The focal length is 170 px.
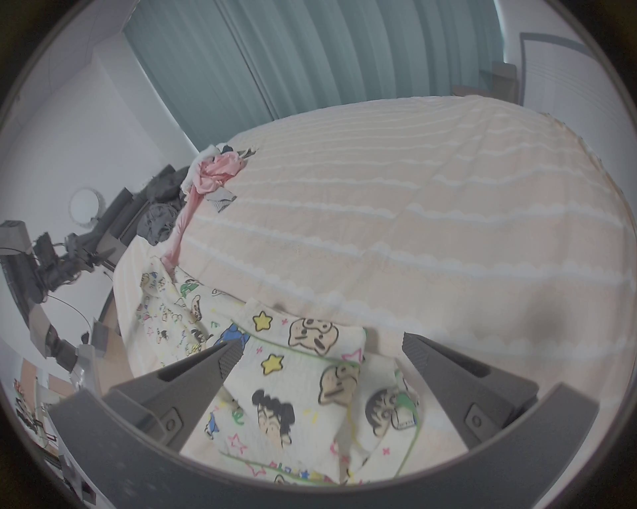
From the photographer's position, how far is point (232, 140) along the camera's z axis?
1.148 meters

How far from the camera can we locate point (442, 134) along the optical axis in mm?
304

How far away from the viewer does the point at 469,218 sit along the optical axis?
17.8 centimetres

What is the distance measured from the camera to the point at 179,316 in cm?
22.5

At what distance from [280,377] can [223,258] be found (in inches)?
10.30

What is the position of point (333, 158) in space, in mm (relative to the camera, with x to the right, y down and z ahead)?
(39, -243, 400)

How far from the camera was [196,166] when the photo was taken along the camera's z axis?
0.511m

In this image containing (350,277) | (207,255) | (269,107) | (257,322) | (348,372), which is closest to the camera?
(348,372)

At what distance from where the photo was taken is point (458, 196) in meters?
0.202

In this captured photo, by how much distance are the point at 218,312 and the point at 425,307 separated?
26.0 centimetres

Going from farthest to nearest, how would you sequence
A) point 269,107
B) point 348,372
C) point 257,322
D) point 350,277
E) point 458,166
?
point 269,107 → point 458,166 → point 350,277 → point 257,322 → point 348,372

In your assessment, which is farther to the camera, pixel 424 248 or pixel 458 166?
pixel 458 166

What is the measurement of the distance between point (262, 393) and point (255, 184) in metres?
0.479

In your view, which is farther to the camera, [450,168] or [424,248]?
[450,168]

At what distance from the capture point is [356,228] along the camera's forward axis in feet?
0.818

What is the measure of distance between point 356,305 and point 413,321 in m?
0.064

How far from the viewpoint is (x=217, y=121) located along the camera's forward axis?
4.652 ft

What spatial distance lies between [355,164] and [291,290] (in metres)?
0.300

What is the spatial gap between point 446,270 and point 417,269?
1.31 inches

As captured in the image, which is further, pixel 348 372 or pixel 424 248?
pixel 424 248

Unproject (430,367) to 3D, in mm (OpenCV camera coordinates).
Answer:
(52, 53, 62)

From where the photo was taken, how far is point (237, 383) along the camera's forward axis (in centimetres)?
13.3

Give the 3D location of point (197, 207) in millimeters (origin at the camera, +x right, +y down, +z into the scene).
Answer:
(-438, -171, 532)
